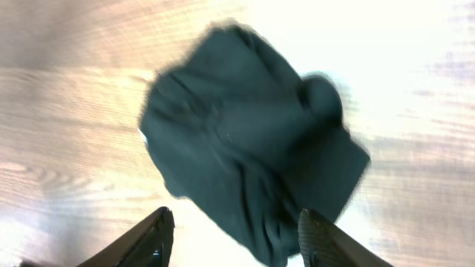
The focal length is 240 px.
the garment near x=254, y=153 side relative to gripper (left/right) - right
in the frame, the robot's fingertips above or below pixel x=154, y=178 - below
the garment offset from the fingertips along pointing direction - 14.9 cm
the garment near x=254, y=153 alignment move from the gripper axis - right by 1.9 cm; down by 5.3 cm
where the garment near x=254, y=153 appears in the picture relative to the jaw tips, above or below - above
